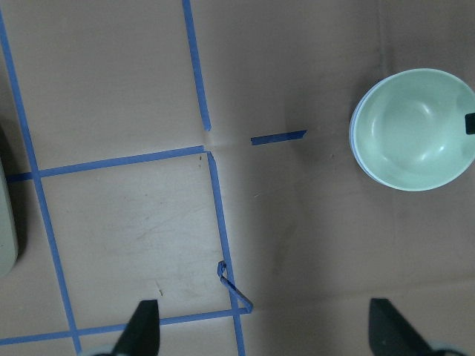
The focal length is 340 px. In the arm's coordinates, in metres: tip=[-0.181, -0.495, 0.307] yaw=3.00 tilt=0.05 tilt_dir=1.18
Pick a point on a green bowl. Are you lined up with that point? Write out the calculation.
Green bowl: pixel (411, 142)
Where the gripper would land: (251, 185)
Error right in the picture ~ 0.207 m
Error up in the picture ~ 0.058 m
Picture right, in the arm's axes = (cos(yaw), sin(yaw)) = (cos(3.00), sin(3.00)) = (-0.990, 0.141)
Picture up, in the arm's axes = (-sin(yaw), cos(yaw)) = (-0.141, -0.990)
Move = error right * picture right + error up * picture up = 0.207 * (-0.990, 0.141) + 0.058 * (-0.141, -0.990) = (-0.213, -0.028) m
New position = tip + move = (-0.181, -0.495) + (-0.213, -0.028) = (-0.394, -0.523) m
Length of the move = sqrt((-0.213)**2 + (-0.028)**2) = 0.215 m
Lined up (within 0.02 m)? 0.215 >= 0.02, so no
